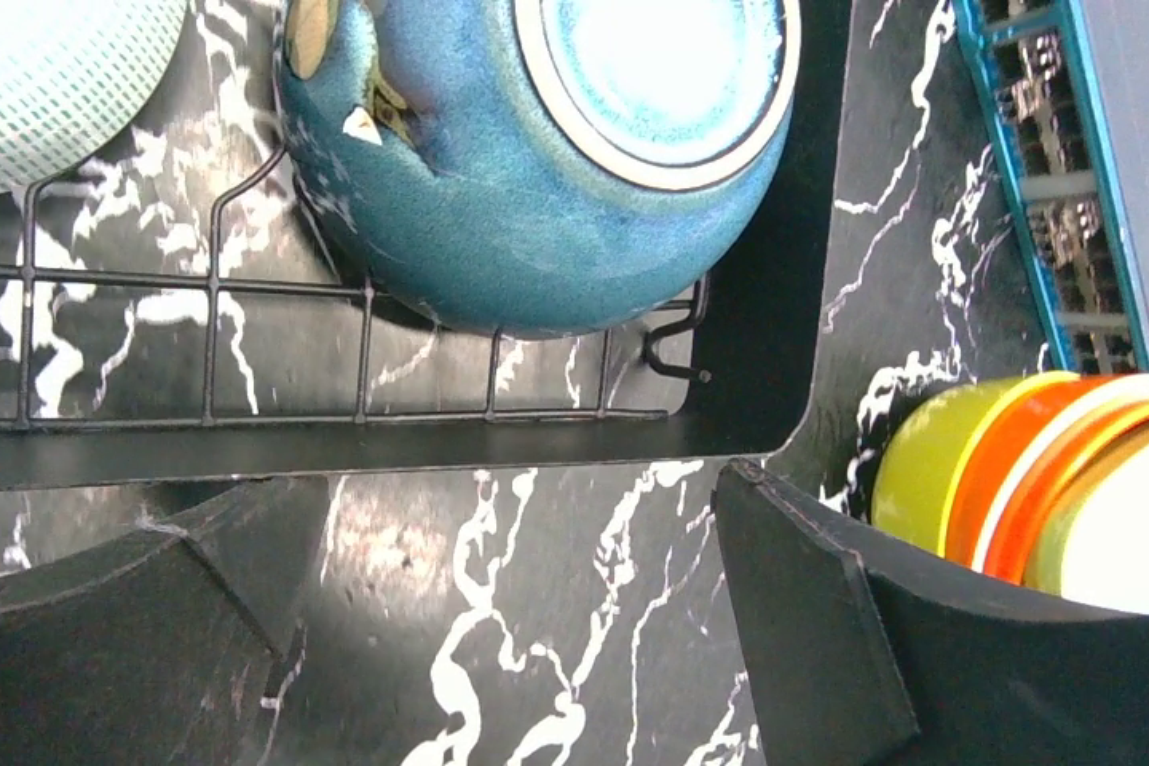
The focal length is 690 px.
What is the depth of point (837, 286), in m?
0.272
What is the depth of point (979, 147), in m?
0.295
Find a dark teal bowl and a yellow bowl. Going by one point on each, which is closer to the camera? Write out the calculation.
Dark teal bowl: at (538, 139), depth ≈ 12.0 cm
Yellow bowl: at (932, 442), depth ≈ 25.8 cm
Depths: 12.0 < 25.8
Closer: dark teal bowl
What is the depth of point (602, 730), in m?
0.254
